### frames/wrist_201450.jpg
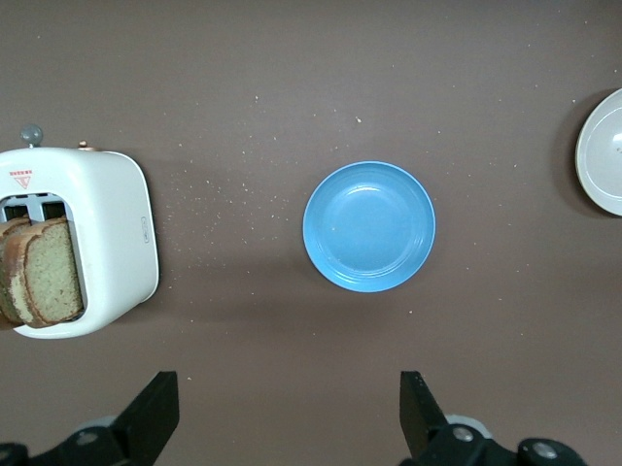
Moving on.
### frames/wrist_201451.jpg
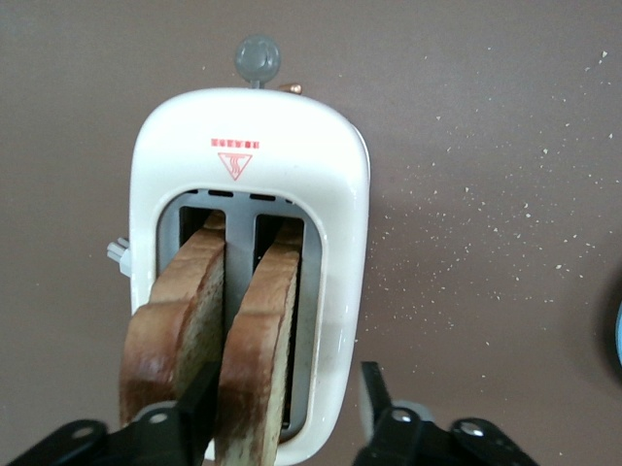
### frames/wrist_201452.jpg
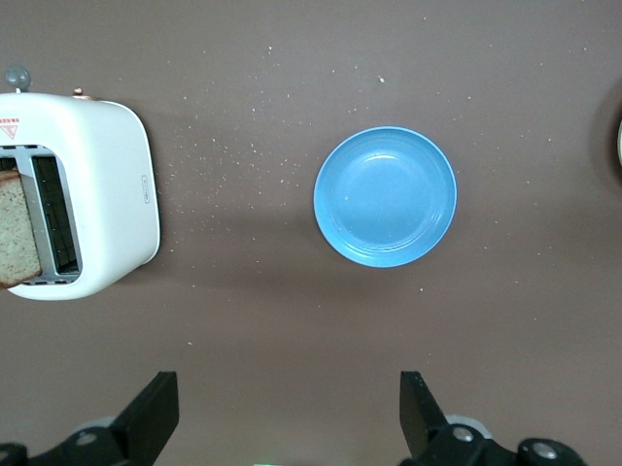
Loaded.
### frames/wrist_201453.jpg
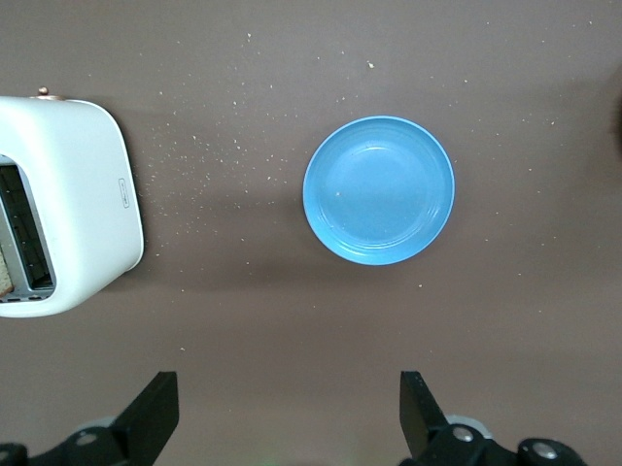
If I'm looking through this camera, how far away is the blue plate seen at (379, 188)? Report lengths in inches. 20.0 inches
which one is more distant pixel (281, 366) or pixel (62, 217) Pixel (281, 366)
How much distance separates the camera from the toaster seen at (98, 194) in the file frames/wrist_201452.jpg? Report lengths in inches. 15.8 inches
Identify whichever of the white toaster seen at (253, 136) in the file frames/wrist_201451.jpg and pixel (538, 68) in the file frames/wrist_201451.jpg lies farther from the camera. Pixel (538, 68) in the file frames/wrist_201451.jpg
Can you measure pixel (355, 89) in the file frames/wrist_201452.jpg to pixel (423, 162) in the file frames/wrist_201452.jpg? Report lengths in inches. 5.4 inches
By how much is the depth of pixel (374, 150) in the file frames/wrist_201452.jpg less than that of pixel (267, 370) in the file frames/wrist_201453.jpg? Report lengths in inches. 3.2 inches
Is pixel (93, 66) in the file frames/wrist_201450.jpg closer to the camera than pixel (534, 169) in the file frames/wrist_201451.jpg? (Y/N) N
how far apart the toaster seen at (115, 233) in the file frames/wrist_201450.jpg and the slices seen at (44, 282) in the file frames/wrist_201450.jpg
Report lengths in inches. 3.9 inches
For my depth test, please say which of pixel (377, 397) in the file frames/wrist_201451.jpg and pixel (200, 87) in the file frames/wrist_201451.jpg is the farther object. Pixel (200, 87) in the file frames/wrist_201451.jpg
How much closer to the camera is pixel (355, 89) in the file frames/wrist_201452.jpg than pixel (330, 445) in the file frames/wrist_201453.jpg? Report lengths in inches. 5.3 inches
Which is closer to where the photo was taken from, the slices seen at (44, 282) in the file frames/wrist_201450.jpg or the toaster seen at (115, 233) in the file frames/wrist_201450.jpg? The slices
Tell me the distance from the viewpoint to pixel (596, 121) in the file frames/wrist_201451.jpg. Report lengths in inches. 12.2 inches
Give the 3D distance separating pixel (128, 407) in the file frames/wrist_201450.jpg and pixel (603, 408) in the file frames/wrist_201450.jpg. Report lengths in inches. 31.2 inches
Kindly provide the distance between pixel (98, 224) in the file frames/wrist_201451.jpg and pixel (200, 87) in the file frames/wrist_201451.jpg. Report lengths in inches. 6.8 inches
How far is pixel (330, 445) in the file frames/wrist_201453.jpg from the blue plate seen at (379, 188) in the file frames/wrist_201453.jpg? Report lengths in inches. 17.7 inches
